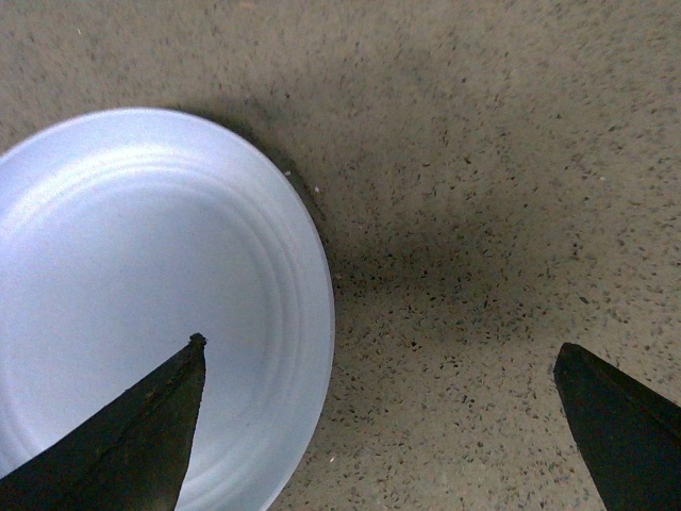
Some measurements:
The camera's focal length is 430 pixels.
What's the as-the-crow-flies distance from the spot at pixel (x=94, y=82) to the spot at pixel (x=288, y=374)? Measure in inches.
The distance separating the spot at pixel (x=94, y=82) and the spot at pixel (x=288, y=374) is roughly 8 in.

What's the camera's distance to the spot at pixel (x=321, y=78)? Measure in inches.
The depth of the spot at pixel (x=321, y=78) is 9 in.

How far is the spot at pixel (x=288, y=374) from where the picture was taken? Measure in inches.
The camera sees the spot at pixel (x=288, y=374) at a depth of 8 in.

